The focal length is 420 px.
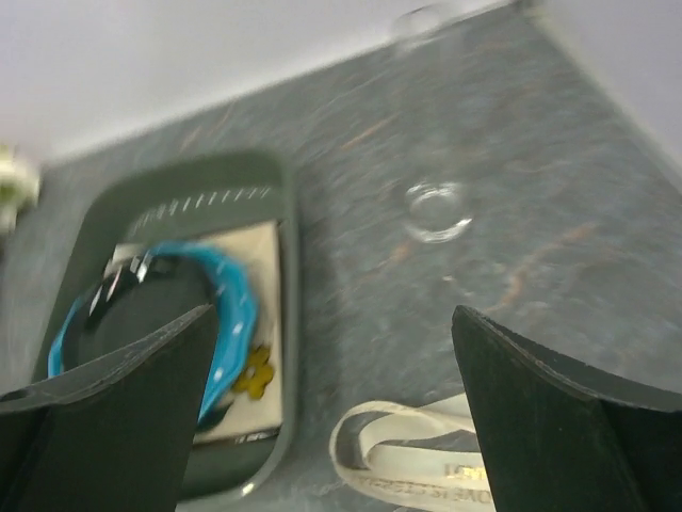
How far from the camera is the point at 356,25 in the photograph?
0.593 meters

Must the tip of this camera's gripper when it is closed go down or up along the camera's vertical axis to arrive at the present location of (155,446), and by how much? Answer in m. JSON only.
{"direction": "down", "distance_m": 0.025}

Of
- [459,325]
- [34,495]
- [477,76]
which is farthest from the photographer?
[477,76]

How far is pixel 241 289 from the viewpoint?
1.259 ft

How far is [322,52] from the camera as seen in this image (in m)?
0.610

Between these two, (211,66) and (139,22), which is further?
(211,66)

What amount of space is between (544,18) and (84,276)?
655mm

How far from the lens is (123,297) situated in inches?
15.97

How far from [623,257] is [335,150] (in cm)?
32.5

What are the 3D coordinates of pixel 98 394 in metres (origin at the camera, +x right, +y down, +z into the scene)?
(-0.044, 0.025, 0.076)

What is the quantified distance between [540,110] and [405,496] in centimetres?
42.3

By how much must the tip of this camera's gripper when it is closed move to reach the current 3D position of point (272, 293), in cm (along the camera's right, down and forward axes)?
(-6.0, 1.4, 24.0)

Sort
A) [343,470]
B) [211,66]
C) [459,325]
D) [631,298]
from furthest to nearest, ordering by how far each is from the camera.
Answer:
1. [211,66]
2. [631,298]
3. [343,470]
4. [459,325]

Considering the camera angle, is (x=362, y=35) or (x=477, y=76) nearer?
(x=477, y=76)

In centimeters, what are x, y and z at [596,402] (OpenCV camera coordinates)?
(4.2, 2.4, 6.7)

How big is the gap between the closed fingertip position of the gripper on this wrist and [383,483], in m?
0.232

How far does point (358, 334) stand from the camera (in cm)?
38.9

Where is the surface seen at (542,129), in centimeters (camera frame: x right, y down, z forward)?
(22.5, -14.1, 45.6)

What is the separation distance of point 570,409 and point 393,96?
52.1 cm

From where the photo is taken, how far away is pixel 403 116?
1.690 feet

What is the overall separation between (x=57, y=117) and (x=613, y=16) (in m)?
0.737

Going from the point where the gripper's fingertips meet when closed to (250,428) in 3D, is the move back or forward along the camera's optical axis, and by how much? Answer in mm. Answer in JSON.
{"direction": "forward", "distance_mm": 182}

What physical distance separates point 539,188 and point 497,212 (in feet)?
0.169

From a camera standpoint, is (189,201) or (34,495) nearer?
(34,495)

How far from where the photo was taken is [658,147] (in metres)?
0.414

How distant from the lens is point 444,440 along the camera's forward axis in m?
0.327

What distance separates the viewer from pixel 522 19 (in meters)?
0.556
